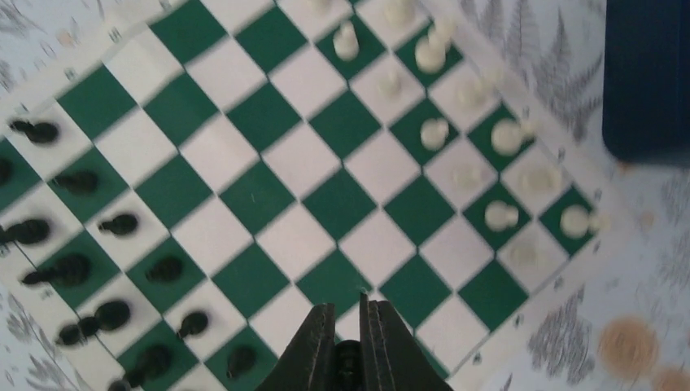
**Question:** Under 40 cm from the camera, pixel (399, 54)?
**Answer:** yes

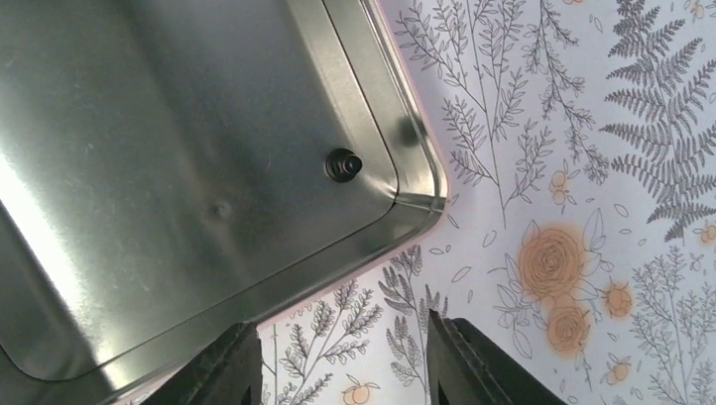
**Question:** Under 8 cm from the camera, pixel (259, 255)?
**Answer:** no

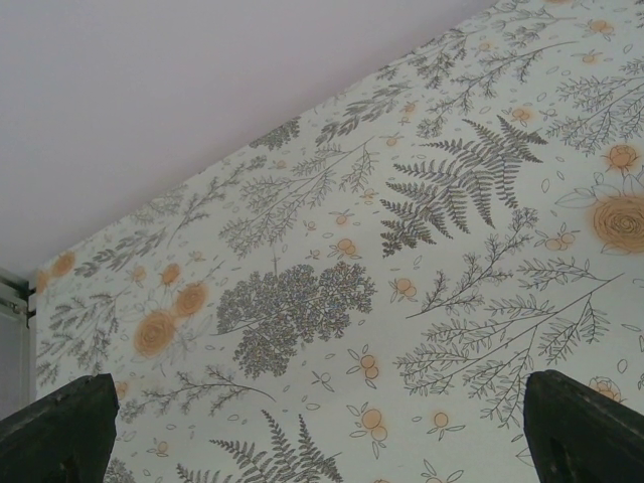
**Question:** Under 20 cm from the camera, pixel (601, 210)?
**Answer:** no

